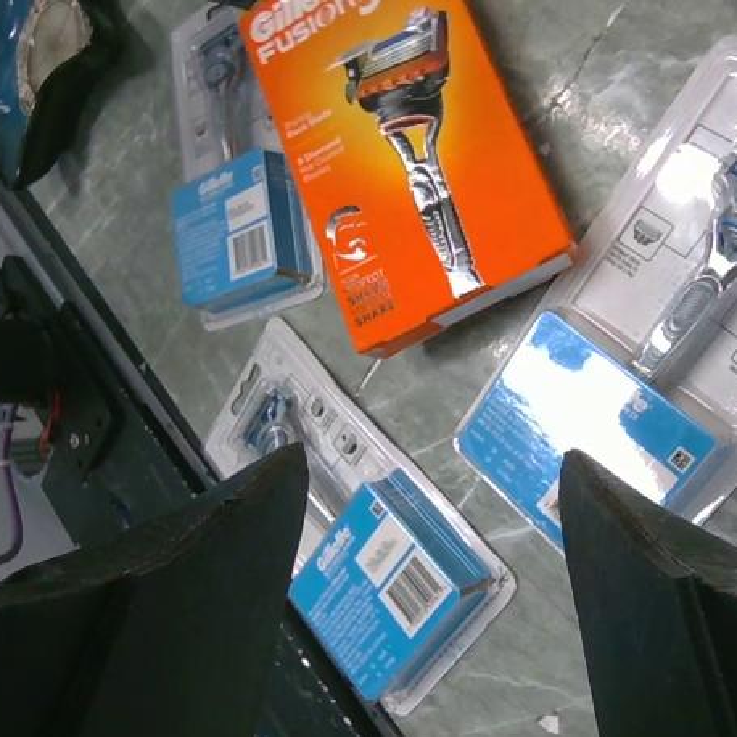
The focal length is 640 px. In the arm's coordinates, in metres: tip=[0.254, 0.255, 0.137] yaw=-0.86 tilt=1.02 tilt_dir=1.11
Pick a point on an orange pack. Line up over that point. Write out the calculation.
Orange pack: pixel (436, 218)
Where the gripper would land: (590, 438)
Error right in the image ~ -0.058 m
Error up in the image ~ 0.088 m
Image right, in the arm's axes = (cos(yaw), sin(yaw)) = (cos(-0.86), sin(-0.86)) = (0.652, -0.758)
Image up, in the arm's axes = (-sin(yaw), cos(yaw)) = (0.758, 0.652)
Move = error right * image right + error up * image up = -0.058 * (0.652, -0.758) + 0.088 * (0.758, 0.652) = (0.029, 0.101) m
New position = tip + move = (0.254, 0.255) + (0.029, 0.101) = (0.283, 0.356) m
Distance to move = sqrt(0.029**2 + 0.101**2) = 0.105 m
Lined up already (within 0.02 m)? 0.105 >= 0.02, so no
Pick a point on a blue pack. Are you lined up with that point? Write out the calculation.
Blue pack: pixel (240, 237)
Where the gripper would land: (590, 438)
Error right in the image ~ -0.193 m
Error up in the image ~ 0.103 m
Image right, in the arm's axes = (cos(yaw), sin(yaw)) = (cos(-0.86), sin(-0.86)) = (0.652, -0.758)
Image up, in the arm's axes = (-sin(yaw), cos(yaw)) = (0.758, 0.652)
Move = error right * image right + error up * image up = -0.193 * (0.652, -0.758) + 0.103 * (0.758, 0.652) = (-0.048, 0.213) m
New position = tip + move = (0.254, 0.255) + (-0.048, 0.213) = (0.206, 0.468) m
Distance to move = sqrt((-0.048)**2 + 0.213**2) = 0.218 m
Lined up (within 0.02 m)? 0.218 >= 0.02, so no
